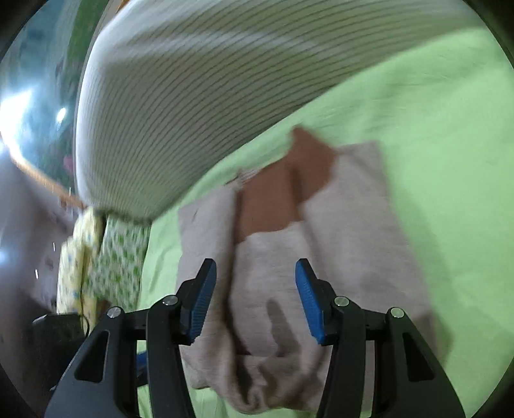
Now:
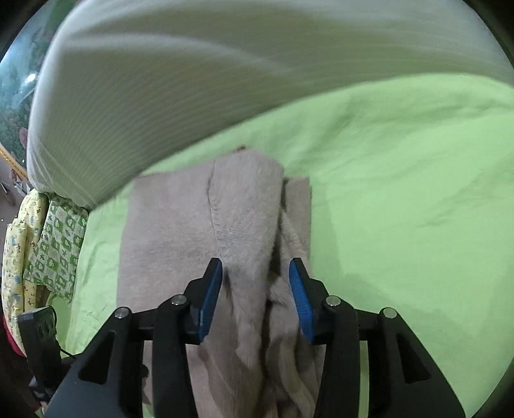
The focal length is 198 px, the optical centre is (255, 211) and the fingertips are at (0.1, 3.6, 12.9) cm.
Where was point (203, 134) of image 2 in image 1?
[271, 121]
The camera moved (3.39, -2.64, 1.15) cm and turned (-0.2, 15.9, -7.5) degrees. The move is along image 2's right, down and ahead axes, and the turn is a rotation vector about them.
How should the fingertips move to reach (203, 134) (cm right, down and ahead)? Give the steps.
Same point in image 1: (271, 121)
Lens distortion: too large to triangulate
Depth: about 28.7 cm
Right of the camera: about -8.1 cm
Down from the camera: about -12.0 cm
Offset = (right, down, depth) - fingertips = (-8.1, -12.0, 28.7) - (0.1, 3.6, 12.9) = (-8.2, -15.6, 15.8) cm
Would the fingertips close on that exact spot? no
